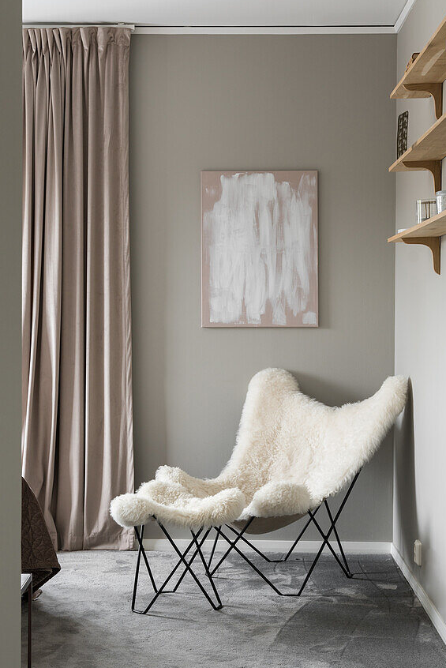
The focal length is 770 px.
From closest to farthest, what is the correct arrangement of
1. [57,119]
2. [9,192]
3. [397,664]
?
1. [9,192]
2. [397,664]
3. [57,119]

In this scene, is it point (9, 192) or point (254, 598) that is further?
point (254, 598)

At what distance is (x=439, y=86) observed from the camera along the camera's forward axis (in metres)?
3.02

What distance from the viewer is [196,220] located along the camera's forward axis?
4.11 metres

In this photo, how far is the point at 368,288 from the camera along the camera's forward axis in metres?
4.10

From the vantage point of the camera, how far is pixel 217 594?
3.29 metres

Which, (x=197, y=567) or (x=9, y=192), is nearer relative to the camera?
(x=9, y=192)

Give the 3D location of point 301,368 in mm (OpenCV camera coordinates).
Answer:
(419, 184, 4116)

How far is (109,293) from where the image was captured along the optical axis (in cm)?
400

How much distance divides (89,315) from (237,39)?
65.6 inches

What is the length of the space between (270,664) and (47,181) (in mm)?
2591

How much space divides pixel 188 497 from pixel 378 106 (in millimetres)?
2264

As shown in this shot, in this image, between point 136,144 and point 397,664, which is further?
point 136,144

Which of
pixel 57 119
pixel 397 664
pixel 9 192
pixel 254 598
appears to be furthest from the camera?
pixel 57 119

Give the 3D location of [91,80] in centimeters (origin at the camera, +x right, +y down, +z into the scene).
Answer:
(-69, -133, 401)

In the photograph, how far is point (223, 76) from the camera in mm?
4088

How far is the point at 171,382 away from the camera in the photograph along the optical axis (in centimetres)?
412

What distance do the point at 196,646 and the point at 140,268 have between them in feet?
6.53

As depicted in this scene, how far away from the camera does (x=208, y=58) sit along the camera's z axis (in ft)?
13.4

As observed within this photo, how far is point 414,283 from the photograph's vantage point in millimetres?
3615

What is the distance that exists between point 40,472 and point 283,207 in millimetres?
1901

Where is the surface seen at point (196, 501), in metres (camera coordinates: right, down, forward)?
(-0.12, 0.73, 3.35)

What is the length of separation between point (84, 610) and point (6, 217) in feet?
7.22
